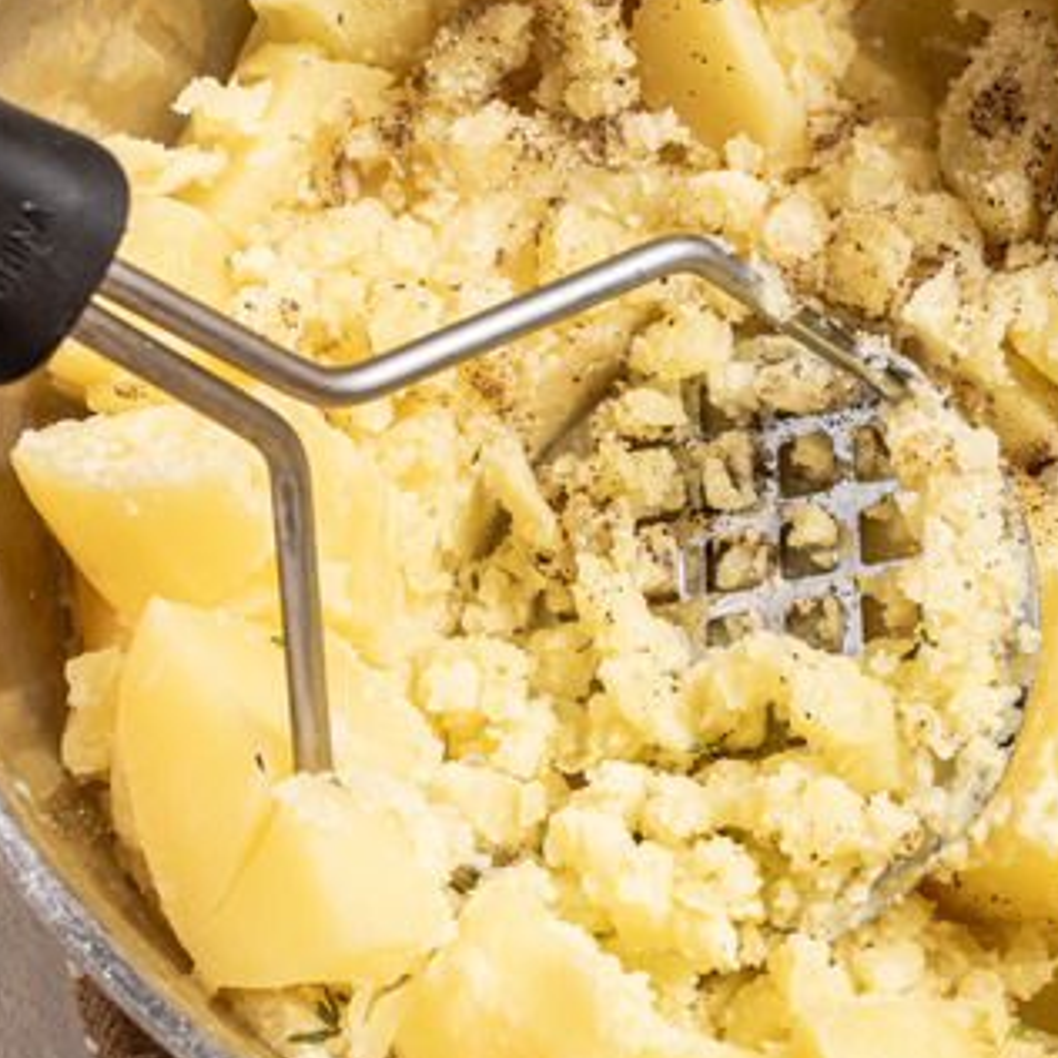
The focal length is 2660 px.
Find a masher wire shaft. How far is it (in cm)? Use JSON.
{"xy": [383, 383], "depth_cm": 31.2}
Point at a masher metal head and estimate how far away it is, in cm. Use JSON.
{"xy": [704, 537], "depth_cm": 37.7}
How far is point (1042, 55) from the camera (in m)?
0.39
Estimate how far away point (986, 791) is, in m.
0.36
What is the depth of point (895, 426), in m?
0.38
